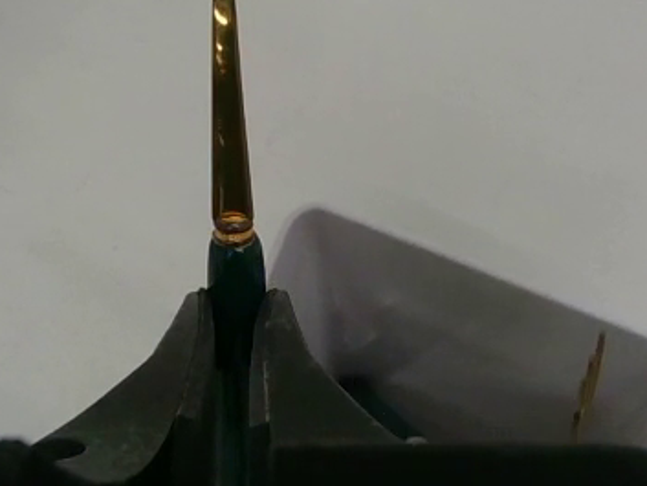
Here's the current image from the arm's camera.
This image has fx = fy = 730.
Query: From where this photo was taken, how far away is pixel x=52, y=61, in centimetres? Reply in plain English.
Result: Pixel x=52, y=61 sits about 40.4 centimeters away.
Query: Report the depth value at pixel x=646, y=57. (Unit: centimetres) Reply in plain English.
Result: Approximately 36.0 centimeters.
Query: Distance, pixel x=404, y=233 to pixel x=554, y=52, in centimetres? Reply in plain English.
Result: Looks like 12.8 centimeters.
Query: Between pixel x=52, y=61 and pixel x=589, y=48, what's the distance, in centimetres? Reply in plain English.
Result: About 29.1 centimeters apart.
Query: Is pixel x=554, y=52 or pixel x=339, y=321 the nearer one? Reply in plain English.
Result: Pixel x=339, y=321 is nearer the lens.
Query: Are the camera and pixel x=589, y=48 separated by more than 60 centimeters? Answer yes or no.
Result: no
Query: Pixel x=404, y=233 or pixel x=219, y=327, farther from camera? Reply in plain English.
Result: Pixel x=404, y=233 sits farther back.
